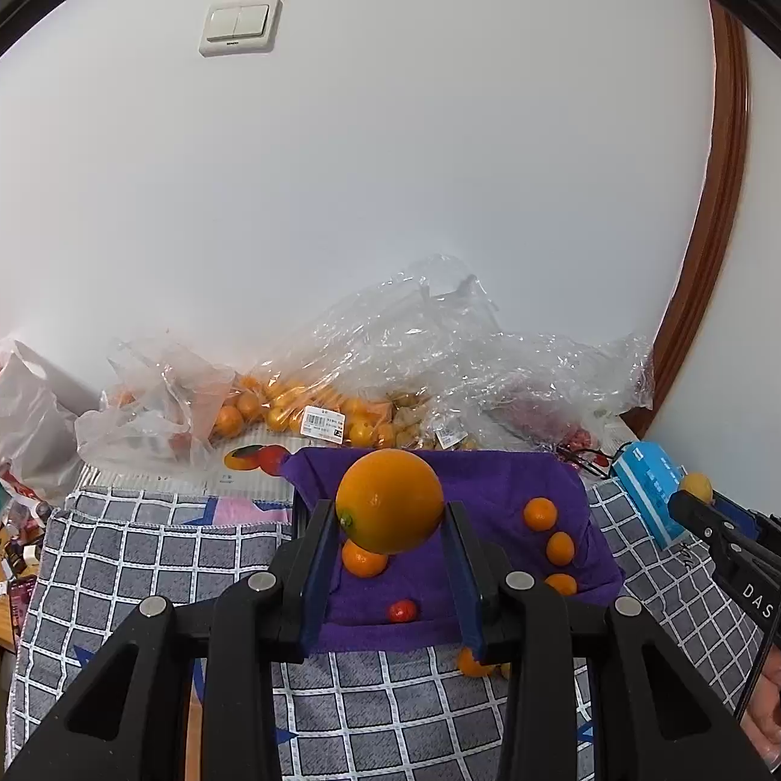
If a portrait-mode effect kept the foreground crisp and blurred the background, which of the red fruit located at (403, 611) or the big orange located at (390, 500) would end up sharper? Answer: the big orange
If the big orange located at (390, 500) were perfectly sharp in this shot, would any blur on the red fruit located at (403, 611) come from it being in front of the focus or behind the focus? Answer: behind the focus
